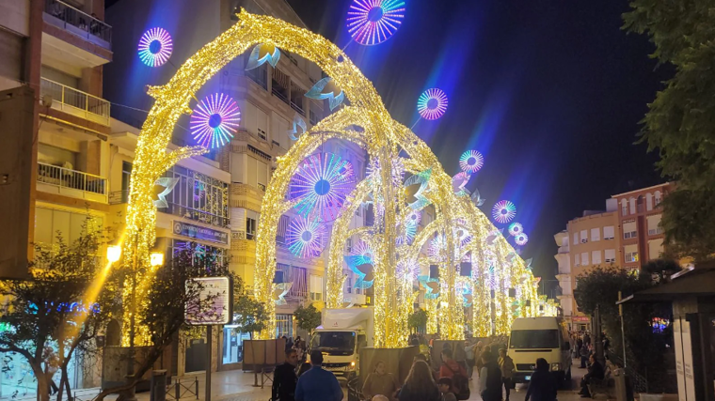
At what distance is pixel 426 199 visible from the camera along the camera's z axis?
105 feet

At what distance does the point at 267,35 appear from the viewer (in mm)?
21578

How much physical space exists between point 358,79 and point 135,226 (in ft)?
26.3

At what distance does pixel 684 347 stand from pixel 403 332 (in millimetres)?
10032

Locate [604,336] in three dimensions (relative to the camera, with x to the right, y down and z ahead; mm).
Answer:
(13646, 7538, 38938)

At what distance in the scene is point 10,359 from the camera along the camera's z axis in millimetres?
12281

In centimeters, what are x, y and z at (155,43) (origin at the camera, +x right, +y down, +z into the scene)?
(-766, -597, 2677)

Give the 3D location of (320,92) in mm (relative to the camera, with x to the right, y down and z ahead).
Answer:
(-1146, -3337, 21734)

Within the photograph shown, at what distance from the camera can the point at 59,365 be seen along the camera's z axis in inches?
468

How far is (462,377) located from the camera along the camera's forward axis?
1318 cm

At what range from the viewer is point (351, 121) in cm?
2817

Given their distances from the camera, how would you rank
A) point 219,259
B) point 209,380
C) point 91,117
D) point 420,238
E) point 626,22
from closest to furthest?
point 209,380 < point 626,22 < point 91,117 < point 219,259 < point 420,238

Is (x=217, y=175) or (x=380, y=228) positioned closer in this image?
(x=380, y=228)

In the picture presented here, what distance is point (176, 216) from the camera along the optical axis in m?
34.6

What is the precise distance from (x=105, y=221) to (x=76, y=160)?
2.83m

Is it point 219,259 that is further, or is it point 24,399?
point 219,259

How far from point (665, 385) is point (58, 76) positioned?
25.5m

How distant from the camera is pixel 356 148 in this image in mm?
70188

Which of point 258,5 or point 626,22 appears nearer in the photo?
point 626,22

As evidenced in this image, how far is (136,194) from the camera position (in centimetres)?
1898

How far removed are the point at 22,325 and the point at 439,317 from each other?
2427cm

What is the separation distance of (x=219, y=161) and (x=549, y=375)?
3311 centimetres

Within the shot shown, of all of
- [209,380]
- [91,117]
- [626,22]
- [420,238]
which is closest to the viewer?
[209,380]
